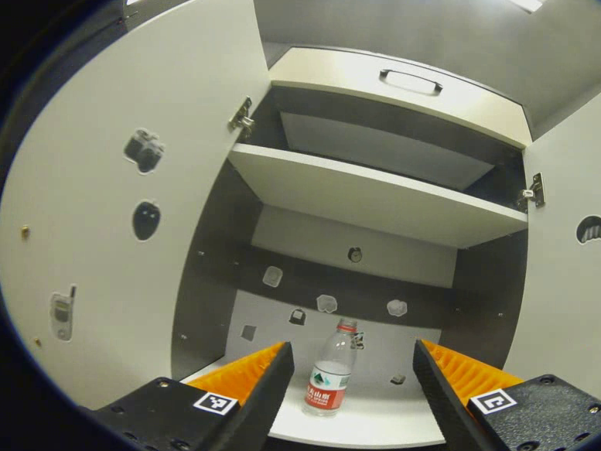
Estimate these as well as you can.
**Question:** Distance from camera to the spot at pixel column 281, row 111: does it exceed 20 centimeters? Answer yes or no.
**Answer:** yes

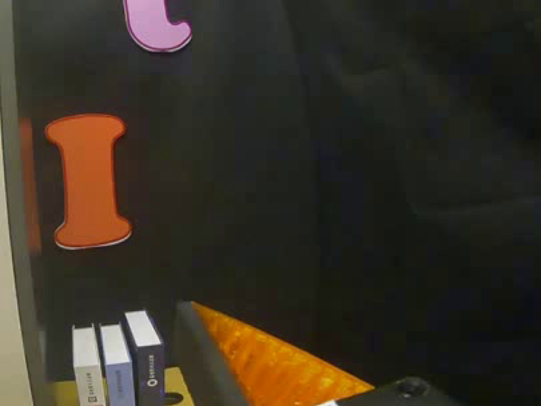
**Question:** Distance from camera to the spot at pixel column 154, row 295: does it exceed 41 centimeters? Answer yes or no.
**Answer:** yes

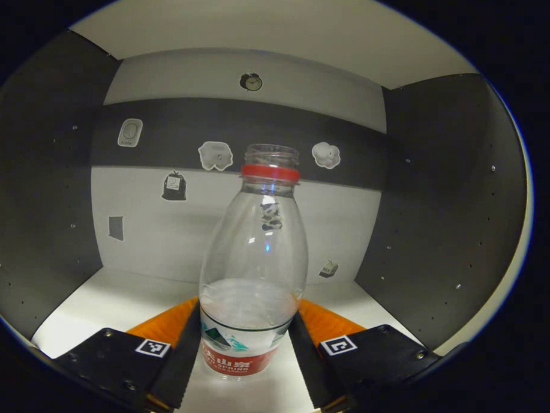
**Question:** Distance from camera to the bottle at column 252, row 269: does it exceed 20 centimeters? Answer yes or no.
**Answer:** no

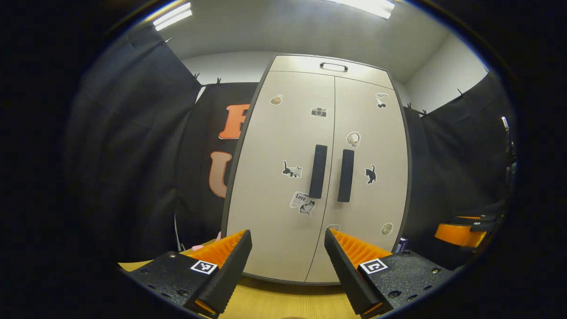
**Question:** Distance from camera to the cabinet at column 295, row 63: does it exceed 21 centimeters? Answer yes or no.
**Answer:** yes

